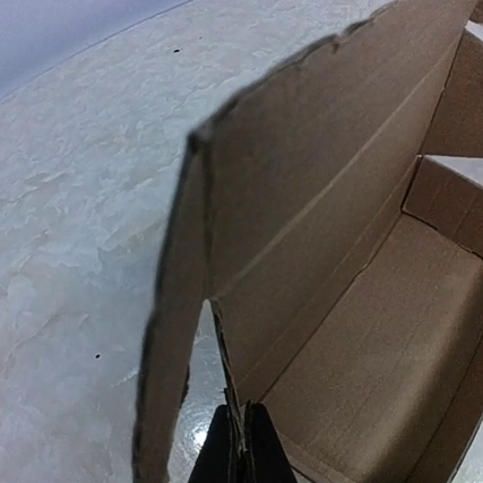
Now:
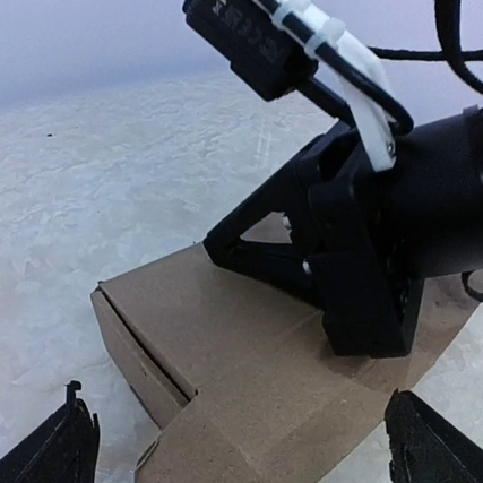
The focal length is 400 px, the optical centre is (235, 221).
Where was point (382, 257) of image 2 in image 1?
moved
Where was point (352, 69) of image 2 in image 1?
out of view
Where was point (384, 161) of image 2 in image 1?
out of view
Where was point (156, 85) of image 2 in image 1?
out of view
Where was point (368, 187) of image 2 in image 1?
out of view
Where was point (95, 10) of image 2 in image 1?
out of view
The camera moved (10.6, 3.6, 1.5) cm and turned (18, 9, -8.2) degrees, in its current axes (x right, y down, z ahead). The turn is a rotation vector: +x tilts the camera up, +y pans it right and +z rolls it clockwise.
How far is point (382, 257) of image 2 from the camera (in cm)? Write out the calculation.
Same point in image 1: it moved, so can't triangulate
Estimated depth ~ 11.5 cm
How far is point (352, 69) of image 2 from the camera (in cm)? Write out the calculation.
Same point in image 1: out of view, so can't triangulate
Estimated depth ~ 10.9 cm
